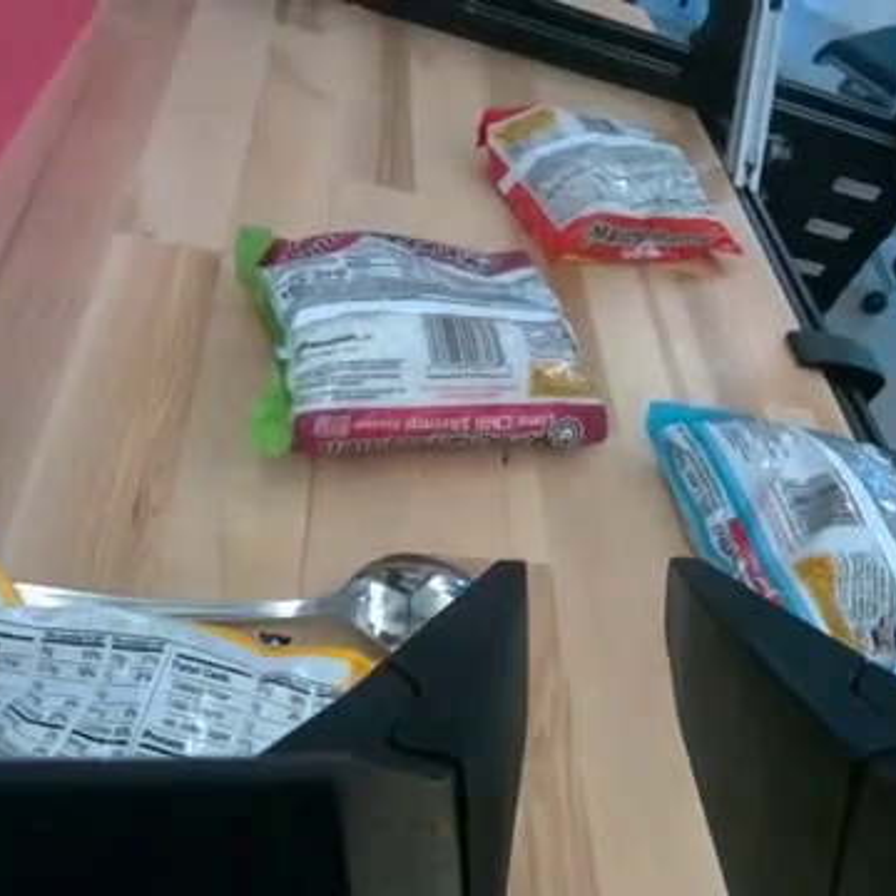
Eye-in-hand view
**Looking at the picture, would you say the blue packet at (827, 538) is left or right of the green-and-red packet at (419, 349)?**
Right.

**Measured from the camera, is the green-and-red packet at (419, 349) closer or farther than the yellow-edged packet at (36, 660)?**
Farther.

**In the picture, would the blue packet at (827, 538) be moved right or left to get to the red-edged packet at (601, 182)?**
Left.

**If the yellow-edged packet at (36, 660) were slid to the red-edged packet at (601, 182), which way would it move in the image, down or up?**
Up.

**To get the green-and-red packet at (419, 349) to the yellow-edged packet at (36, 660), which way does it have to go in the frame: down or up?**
Down.

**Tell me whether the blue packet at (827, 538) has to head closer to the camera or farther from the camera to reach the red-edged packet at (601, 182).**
Farther.

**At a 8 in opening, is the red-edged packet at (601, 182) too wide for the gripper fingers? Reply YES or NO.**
NO.

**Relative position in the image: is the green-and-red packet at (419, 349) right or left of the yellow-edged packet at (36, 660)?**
Right.

